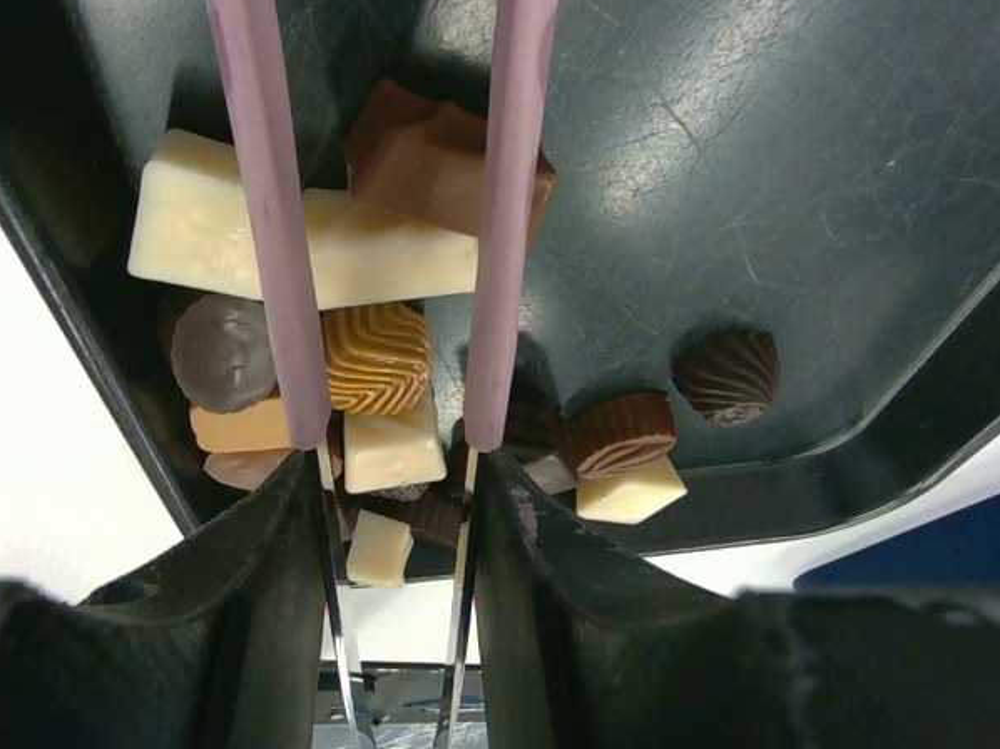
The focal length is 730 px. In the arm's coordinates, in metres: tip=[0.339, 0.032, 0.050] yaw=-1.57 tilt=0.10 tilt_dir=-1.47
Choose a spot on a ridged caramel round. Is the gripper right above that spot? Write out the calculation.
Ridged caramel round: pixel (375, 335)
Spot straight below the gripper: (389, 355)
Offset right in the picture: about -0.003 m
Offset up in the picture: about 0.003 m
Picture right, in the arm's axes = (cos(yaw), sin(yaw)) = (cos(-1.57), sin(-1.57)) = (0.001, -1.000)
Picture up, in the arm's axes = (-sin(yaw), cos(yaw)) = (1.000, 0.001)
Move = offset right * picture right + offset up * picture up = -0.003 * (0.001, -1.000) + 0.003 * (1.000, 0.001) = (0.003, 0.003) m
Goal = tip + move = (0.339, 0.032) + (0.003, 0.003) = (0.342, 0.035) m
Length of the move = sqrt(0.003^2 + 0.003^2) = 0.004 m
Lined up (within 0.02 m)? 0.004 < 0.02, so yes
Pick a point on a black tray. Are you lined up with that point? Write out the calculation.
Black tray: pixel (828, 112)
Spot straight below the gripper: (389, 355)
Offset right in the picture: about 0.091 m
Offset up in the picture: about 0.047 m
Picture right, in the arm's axes = (cos(yaw), sin(yaw)) = (cos(-1.57), sin(-1.57)) = (0.001, -1.000)
Picture up, in the arm's axes = (-sin(yaw), cos(yaw)) = (1.000, 0.001)
Move = offset right * picture right + offset up * picture up = 0.091 * (0.001, -1.000) + 0.047 * (1.000, 0.001) = (0.047, -0.091) m
Goal = tip + move = (0.339, 0.032) + (0.047, -0.091) = (0.386, -0.059) m
Length of the move = sqrt(0.047^2 + (-0.091)^2) = 0.102 m
Lined up (within 0.02 m)? 0.102 >= 0.02, so no
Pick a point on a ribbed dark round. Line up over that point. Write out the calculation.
Ribbed dark round: pixel (724, 368)
Spot straight below the gripper: (389, 355)
Offset right in the picture: about 0.092 m
Offset up in the picture: about -0.027 m
Picture right, in the arm's axes = (cos(yaw), sin(yaw)) = (cos(-1.57), sin(-1.57)) = (0.001, -1.000)
Picture up, in the arm's axes = (-sin(yaw), cos(yaw)) = (1.000, 0.001)
Move = offset right * picture right + offset up * picture up = 0.092 * (0.001, -1.000) + (-0.027) * (1.000, 0.001) = (-0.027, -0.092) m
Goal = tip + move = (0.339, 0.032) + (-0.027, -0.092) = (0.312, -0.060) m
Length of the move = sqrt((-0.027)^2 + (-0.092)^2) = 0.096 m
Lined up before moving (within 0.02 m)? 0.096 >= 0.02, so no
